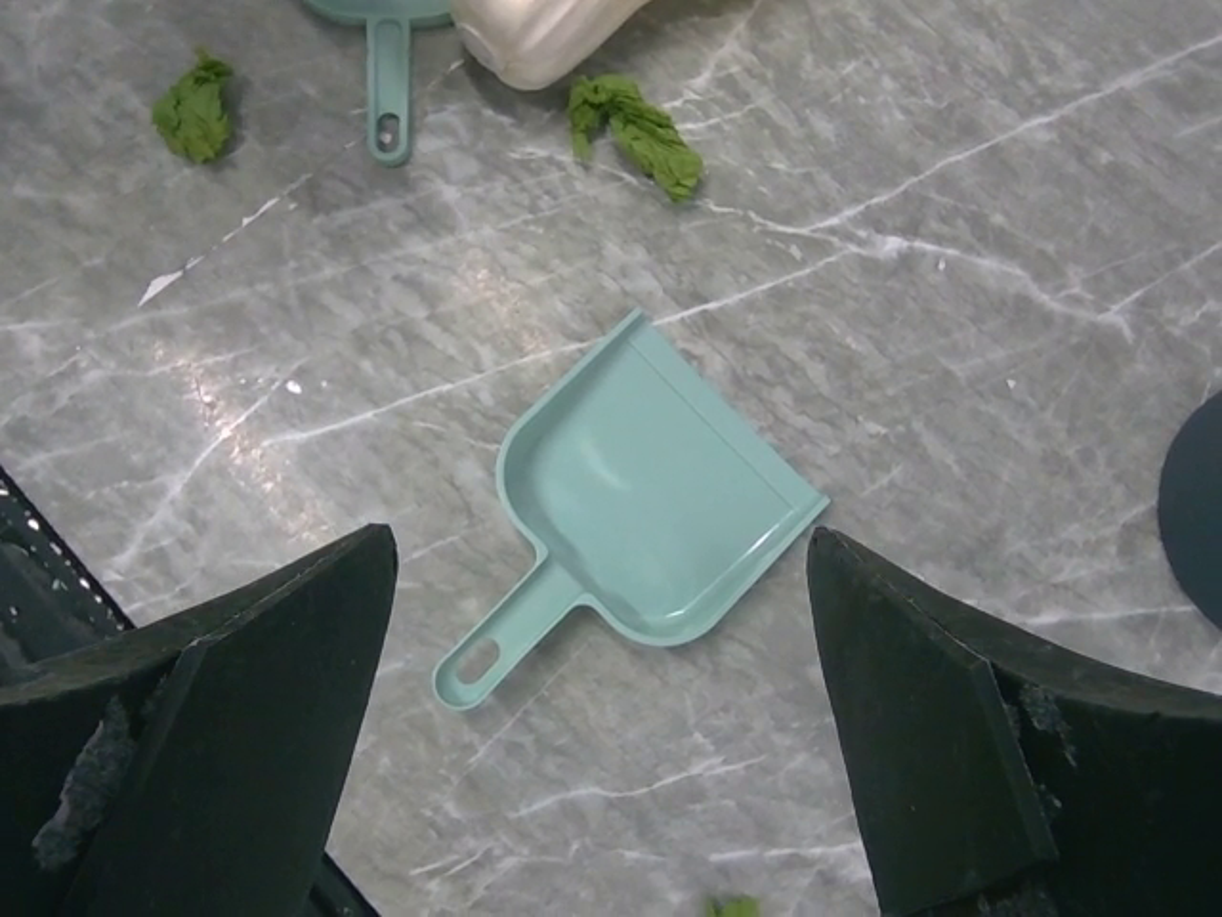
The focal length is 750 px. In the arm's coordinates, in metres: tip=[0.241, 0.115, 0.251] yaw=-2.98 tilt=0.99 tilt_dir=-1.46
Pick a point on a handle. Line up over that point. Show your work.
Handle: pixel (545, 597)
Spot straight below the gripper: (583, 544)
Gap right in the picture: about -0.019 m
Gap up in the picture: about -0.025 m
Picture right, in the arm's axes = (cos(yaw), sin(yaw)) = (cos(-2.98), sin(-2.98)) = (-0.987, -0.161)
Picture up, in the arm's axes = (-sin(yaw), cos(yaw)) = (0.161, -0.987)
Move = gap right * picture right + gap up * picture up = -0.019 * (-0.987, -0.161) + (-0.025) * (0.161, -0.987) = (0.015, 0.028) m
Target = tip + move = (0.241, 0.115) + (0.015, 0.028) = (0.256, 0.143) m
Distance to move = sqrt(0.015^2 + 0.028^2) = 0.032 m
Already lined up (within 0.02 m)? 0.032 >= 0.02, so no
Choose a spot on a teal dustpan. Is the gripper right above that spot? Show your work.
Teal dustpan: pixel (392, 148)
Spot straight below the gripper: (583, 544)
Gap right in the picture: about -0.107 m
Gap up in the picture: about 0.210 m
Picture right, in the arm's axes = (cos(yaw), sin(yaw)) = (cos(-2.98), sin(-2.98)) = (-0.987, -0.161)
Picture up, in the arm's axes = (-sin(yaw), cos(yaw)) = (0.161, -0.987)
Move = gap right * picture right + gap up * picture up = -0.107 * (-0.987, -0.161) + 0.210 * (0.161, -0.987) = (0.139, -0.190) m
Target = tip + move = (0.241, 0.115) + (0.139, -0.190) = (0.380, -0.075) m
Distance to move = sqrt(0.139^2 + (-0.190)^2) = 0.235 m
Lined up (within 0.02 m)? 0.235 >= 0.02, so no
